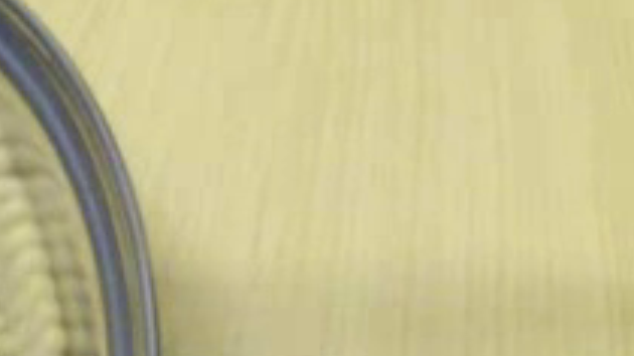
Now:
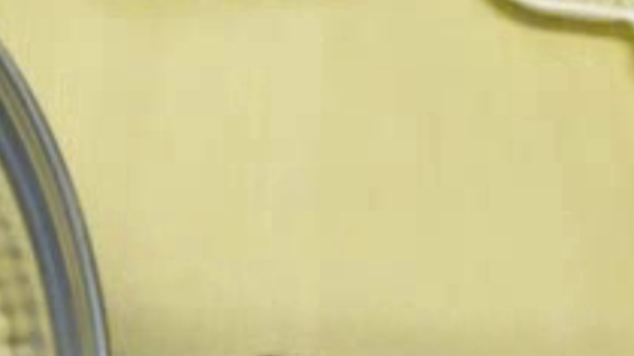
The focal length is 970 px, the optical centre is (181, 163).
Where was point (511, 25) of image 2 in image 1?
out of view
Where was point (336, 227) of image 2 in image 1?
out of view
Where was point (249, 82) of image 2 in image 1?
out of view
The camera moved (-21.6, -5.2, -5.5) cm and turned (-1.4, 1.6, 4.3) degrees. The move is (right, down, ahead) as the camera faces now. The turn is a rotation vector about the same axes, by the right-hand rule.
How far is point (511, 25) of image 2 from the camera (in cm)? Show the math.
In image 1: out of view, so can't triangulate
Depth by eye ≈ 40.5 cm
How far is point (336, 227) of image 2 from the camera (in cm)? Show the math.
In image 1: out of view, so can't triangulate
Depth by eye ≈ 35.1 cm
